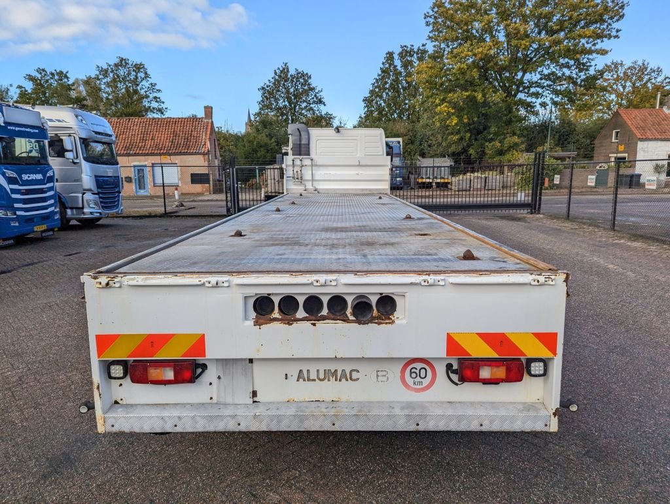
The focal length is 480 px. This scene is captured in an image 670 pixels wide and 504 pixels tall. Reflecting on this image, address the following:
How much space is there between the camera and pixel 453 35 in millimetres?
35750

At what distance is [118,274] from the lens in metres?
2.38

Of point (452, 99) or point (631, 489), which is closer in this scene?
point (631, 489)

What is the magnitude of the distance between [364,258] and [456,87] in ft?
124

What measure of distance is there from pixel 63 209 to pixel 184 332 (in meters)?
15.0

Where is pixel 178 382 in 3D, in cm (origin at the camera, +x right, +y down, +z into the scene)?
(-81, 67, 249)

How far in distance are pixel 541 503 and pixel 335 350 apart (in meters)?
1.36

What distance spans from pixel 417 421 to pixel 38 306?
5.88m

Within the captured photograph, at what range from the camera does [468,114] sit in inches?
1490

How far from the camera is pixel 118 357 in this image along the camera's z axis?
2.45 metres

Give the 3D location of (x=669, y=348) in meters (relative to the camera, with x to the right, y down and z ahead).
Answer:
(3.27, 0.95, 4.70)

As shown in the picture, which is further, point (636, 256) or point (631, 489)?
point (636, 256)

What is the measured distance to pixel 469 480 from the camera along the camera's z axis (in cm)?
275

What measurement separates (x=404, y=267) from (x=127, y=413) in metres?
1.64

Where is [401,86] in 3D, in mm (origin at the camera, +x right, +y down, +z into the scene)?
(9239, -23029, 66938)

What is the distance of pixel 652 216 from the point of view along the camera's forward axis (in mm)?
15984

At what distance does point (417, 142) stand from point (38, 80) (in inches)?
1662

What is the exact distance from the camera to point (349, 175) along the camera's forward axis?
11.1m

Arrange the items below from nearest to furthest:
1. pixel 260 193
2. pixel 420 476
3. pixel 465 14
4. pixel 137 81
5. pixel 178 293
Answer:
pixel 178 293 < pixel 420 476 < pixel 260 193 < pixel 465 14 < pixel 137 81

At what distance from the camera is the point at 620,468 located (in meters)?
2.83

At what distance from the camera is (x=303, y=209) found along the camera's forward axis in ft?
21.8

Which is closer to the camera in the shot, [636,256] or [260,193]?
[636,256]

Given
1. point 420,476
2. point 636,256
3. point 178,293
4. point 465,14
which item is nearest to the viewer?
point 178,293
